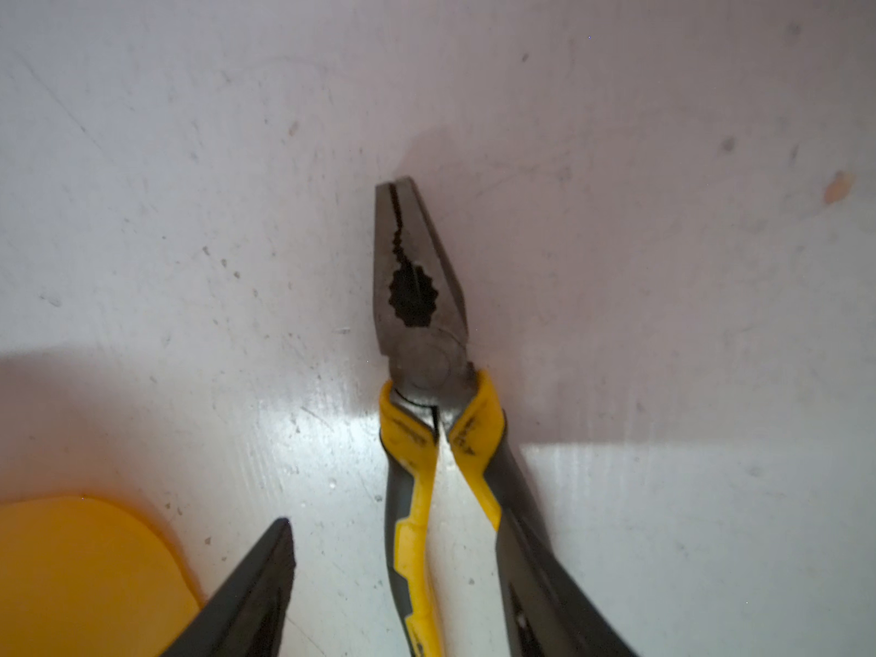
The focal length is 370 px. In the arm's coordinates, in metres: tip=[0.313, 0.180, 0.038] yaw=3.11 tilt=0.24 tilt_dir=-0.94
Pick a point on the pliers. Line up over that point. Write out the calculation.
Pliers: pixel (438, 398)
Going straight down, the gripper lands at: (412, 505)
Error right in the picture: about 0.007 m
Error up in the picture: about 0.032 m
Picture right, in the arm's axes = (cos(yaw), sin(yaw)) = (cos(3.11), sin(3.11)) = (-1.000, 0.032)
Picture up, in the arm's axes = (-sin(yaw), cos(yaw)) = (-0.032, -1.000)
Move = error right * picture right + error up * picture up = 0.007 * (-1.000, 0.032) + 0.032 * (-0.032, -1.000) = (-0.008, -0.032) m
Target = tip + move = (0.313, 0.180) + (-0.008, -0.032) = (0.305, 0.148) m
Distance to move = sqrt((-0.008)^2 + (-0.032)^2) = 0.033 m
Already lined up (within 0.02 m)? 0.033 >= 0.02, so no
